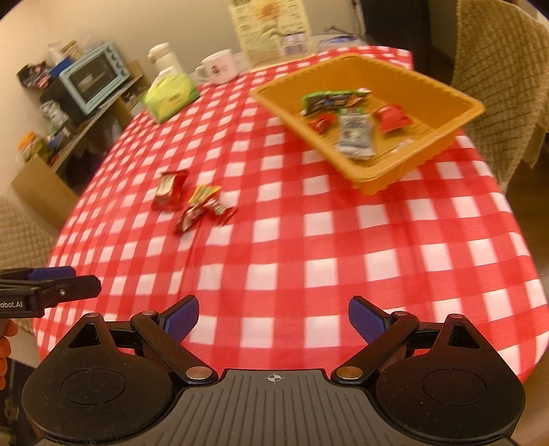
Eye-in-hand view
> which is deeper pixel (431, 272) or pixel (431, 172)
pixel (431, 172)
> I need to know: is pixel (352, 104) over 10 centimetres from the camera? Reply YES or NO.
YES
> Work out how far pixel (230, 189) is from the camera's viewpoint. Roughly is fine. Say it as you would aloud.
thirty-three centimetres
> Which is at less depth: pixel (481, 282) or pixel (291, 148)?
pixel (481, 282)
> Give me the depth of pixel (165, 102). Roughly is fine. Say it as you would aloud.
fifty-four centimetres
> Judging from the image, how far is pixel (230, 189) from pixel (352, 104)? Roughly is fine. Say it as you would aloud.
twenty-three centimetres
